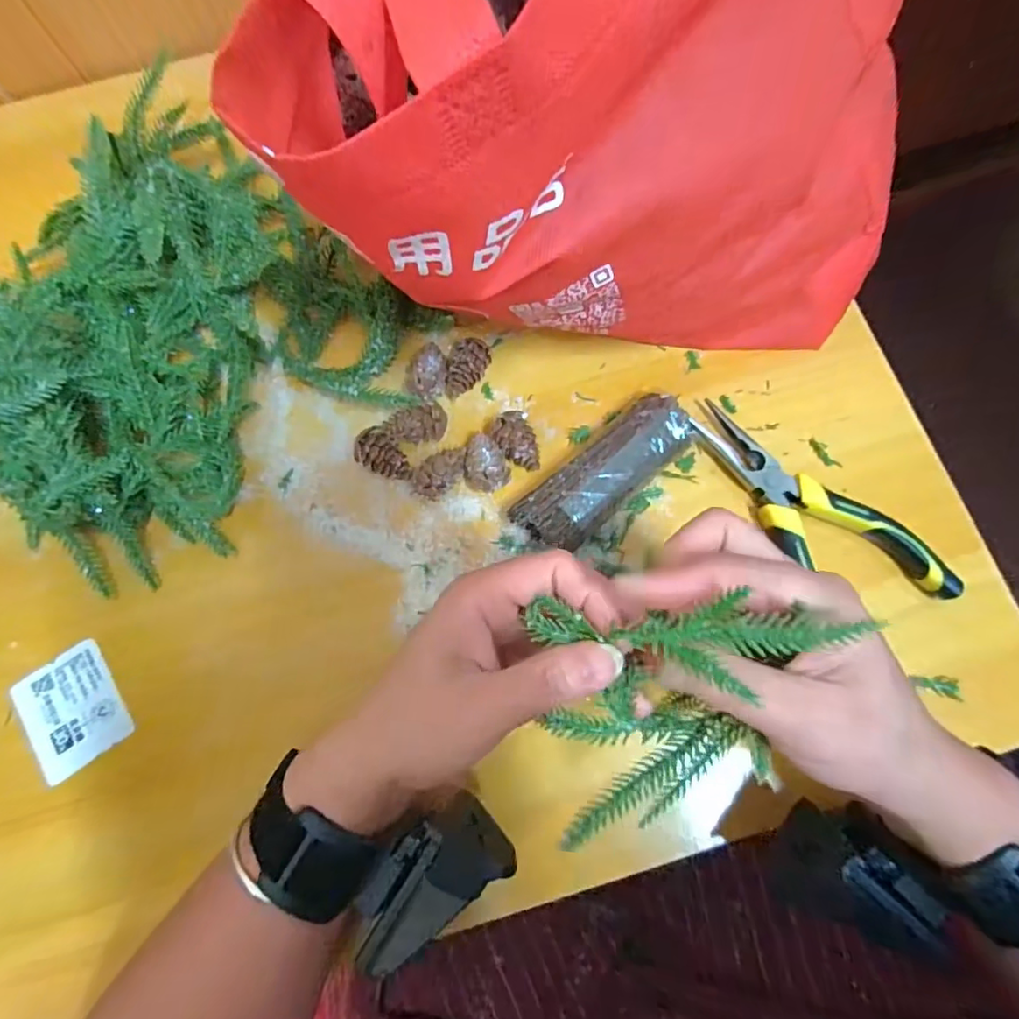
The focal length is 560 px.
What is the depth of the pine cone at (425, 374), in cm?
33.2
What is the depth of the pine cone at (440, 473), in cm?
31.5
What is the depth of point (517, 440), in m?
0.308
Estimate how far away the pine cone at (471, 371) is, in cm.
33.2
